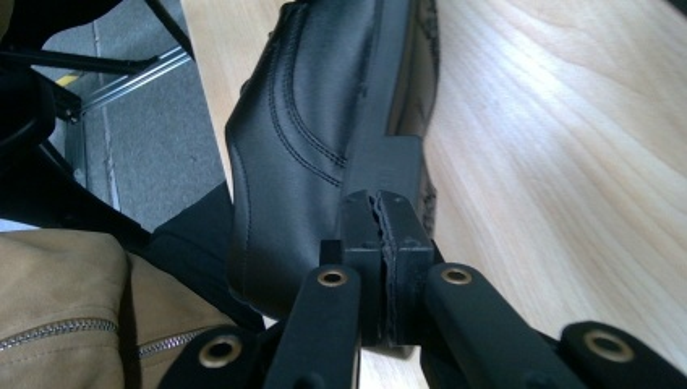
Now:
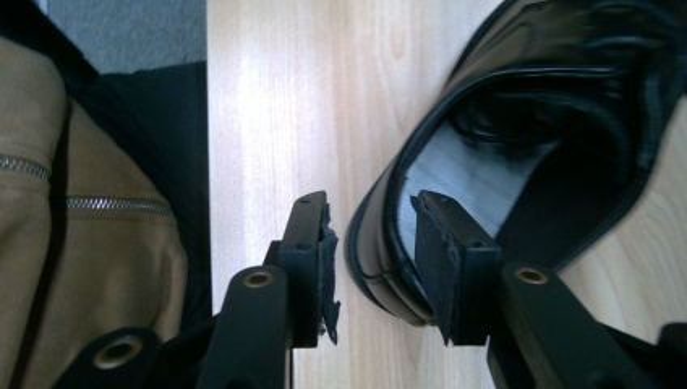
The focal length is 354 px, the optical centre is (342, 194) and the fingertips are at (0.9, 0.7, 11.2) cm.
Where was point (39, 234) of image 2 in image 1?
[112, 386]
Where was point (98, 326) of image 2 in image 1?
out of view
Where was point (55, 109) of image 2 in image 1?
[116, 269]
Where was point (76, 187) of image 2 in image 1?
[146, 334]
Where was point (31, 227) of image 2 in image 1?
[103, 381]
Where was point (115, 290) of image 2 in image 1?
out of view
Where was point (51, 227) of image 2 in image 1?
[123, 378]
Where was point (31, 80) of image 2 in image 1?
[94, 252]
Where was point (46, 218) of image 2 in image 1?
[117, 369]
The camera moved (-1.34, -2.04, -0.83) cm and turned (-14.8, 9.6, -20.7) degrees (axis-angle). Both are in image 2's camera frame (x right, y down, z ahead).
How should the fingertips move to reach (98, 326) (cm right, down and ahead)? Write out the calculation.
Same point in image 1: out of view, so can't triangulate
Depth by eye ≈ 23.2 cm
Right of the camera ≈ -16.3 cm
Down from the camera ≈ 8.8 cm
Offset = (right, down, depth) - fingertips = (-16.3, 8.8, 23.2) - (0.9, 0.7, 11.2) = (-17.2, 8.1, 12.0) cm
If I closed now, would that point be between the fingertips? no
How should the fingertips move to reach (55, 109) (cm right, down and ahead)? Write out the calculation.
Same point in image 1: (116, 269)
Lens distortion: small
With the camera's turn undone = (116, 269) rotated by (14.8, -9.6, 20.7) degrees = (23, 73)
Parallax in y = 73 - 109 = -36 px
Pixels from centre = 73 - 194 = -121 px
Depth = (focal length · move down - pixels from centre · move ahead) / parallax = (354 · (-2.04) - (-121) · (-0.83)) / (-36) = (-722.16 - 100.43) / (-36) = -822.59 / (-36) = 22.8 cm
Right of the camera ≈ -18.7 cm
Down from the camera ≈ -5.5 cm
Offset = (right, down, depth) - fingertips = (-18.7, -5.5, 22.8) - (0.9, 0.7, 11.2) = (-19.6, -6.2, 11.6) cm
If I closed now, would that point be between the fingertips? no
